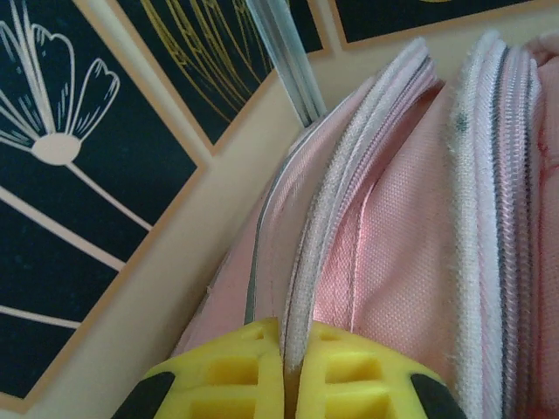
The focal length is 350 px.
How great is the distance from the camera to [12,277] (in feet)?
0.996

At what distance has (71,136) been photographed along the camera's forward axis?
0.337 m

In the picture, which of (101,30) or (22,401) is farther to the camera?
(101,30)

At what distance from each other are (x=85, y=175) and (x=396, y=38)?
0.470m

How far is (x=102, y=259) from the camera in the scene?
369mm

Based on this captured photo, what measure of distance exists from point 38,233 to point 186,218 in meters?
0.173

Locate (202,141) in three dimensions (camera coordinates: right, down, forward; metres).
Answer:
(-0.104, -0.096, 0.476)

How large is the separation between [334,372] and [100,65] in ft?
1.287

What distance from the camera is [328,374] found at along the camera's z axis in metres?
0.068

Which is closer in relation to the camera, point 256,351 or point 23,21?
point 256,351

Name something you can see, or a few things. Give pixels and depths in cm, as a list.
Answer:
- bag (394,254): 10.4 cm

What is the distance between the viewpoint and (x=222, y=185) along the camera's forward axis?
0.510m

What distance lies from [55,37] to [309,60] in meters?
0.403

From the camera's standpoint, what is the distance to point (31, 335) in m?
0.317

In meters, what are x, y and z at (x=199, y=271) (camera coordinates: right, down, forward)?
(-0.108, 0.082, 0.477)

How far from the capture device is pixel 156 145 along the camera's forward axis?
41.7cm

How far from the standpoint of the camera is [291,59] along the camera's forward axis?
0.595m

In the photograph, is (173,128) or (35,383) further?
(173,128)
